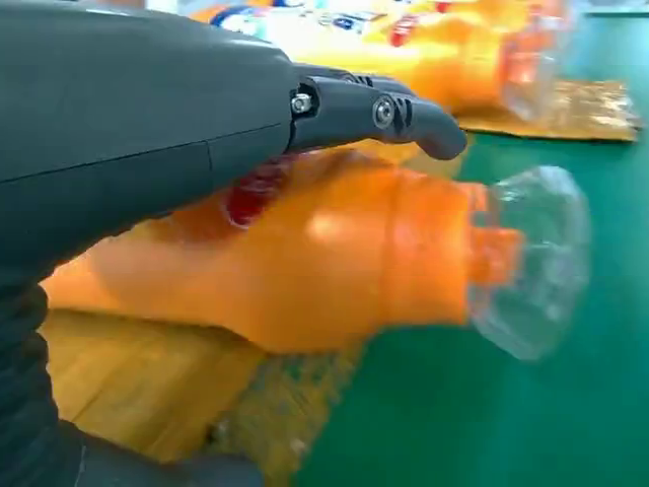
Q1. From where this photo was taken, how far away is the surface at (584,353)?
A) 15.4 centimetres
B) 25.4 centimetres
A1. A

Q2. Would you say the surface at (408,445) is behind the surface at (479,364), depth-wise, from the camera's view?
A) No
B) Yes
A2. A

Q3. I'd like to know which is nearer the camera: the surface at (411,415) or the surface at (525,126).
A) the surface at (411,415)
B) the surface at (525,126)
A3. A

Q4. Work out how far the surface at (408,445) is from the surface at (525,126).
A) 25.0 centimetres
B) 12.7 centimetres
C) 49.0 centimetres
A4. A

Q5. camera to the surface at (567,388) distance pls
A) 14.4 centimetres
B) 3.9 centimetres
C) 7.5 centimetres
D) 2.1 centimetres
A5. A

